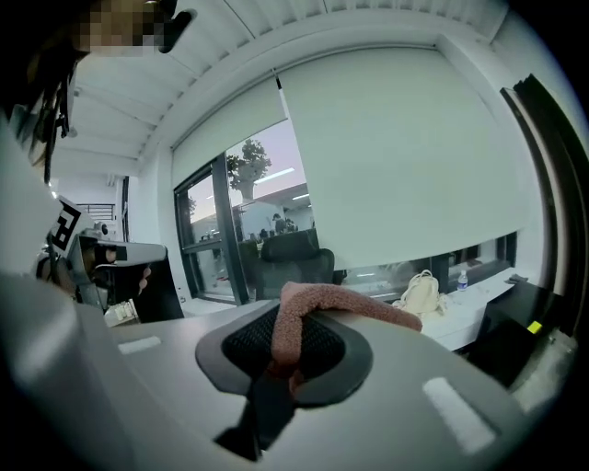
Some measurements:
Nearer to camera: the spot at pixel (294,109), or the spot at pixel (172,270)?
The spot at pixel (294,109)
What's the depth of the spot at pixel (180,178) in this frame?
1.44 m
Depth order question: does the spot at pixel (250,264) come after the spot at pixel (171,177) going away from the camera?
No
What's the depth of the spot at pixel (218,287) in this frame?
1.64 m
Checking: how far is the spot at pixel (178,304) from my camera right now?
0.98 m
